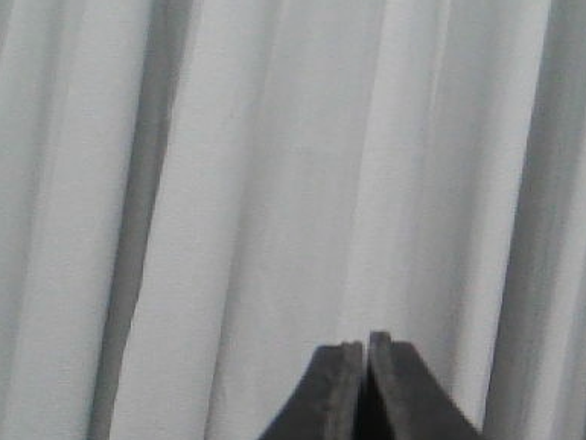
How far away does the surface at [157, 358] sit from the point where this was shot?
(A) 155.0cm
(B) 101.0cm
(C) 65.8cm
C
What's the z-distance of the surface at [130, 121] from the camera?
(A) 41.4cm
(B) 68.8cm
B
What's the camera depth reading for the surface at [420, 264]?
(A) 68.8cm
(B) 96.7cm
A
Distance of the surface at [449, 251] from the lens?
(A) 69.7cm
(B) 14.4cm
(C) 6.6cm
(D) 31.7cm
A
Kindly provide the distance between the surface at [0, 433] and the surface at [420, 264].
(A) 23.1cm
(B) 39.9cm
B
Given 30cm, is the surface at [556, 431] nearer the camera than that?
(A) Yes
(B) No
B
